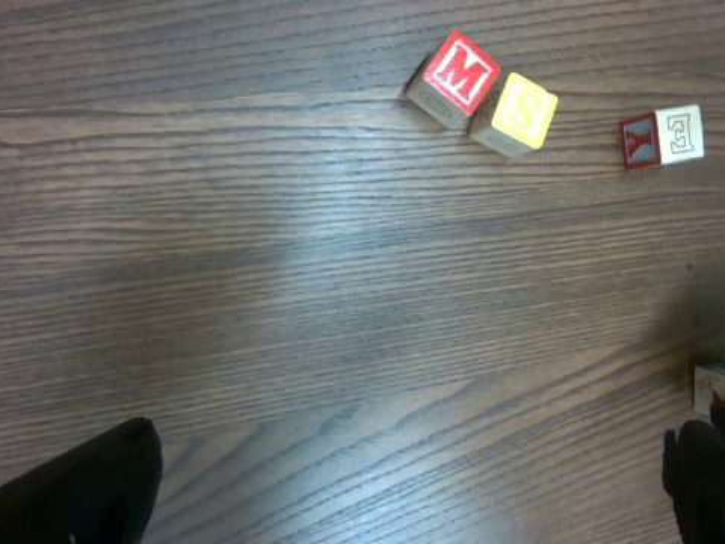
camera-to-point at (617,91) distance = 27.9 cm
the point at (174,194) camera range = 24.3 cm
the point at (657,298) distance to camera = 29.5 cm
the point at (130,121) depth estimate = 23.7 cm
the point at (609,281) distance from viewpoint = 28.8 cm
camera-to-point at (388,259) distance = 26.3 cm
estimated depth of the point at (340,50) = 25.1 cm
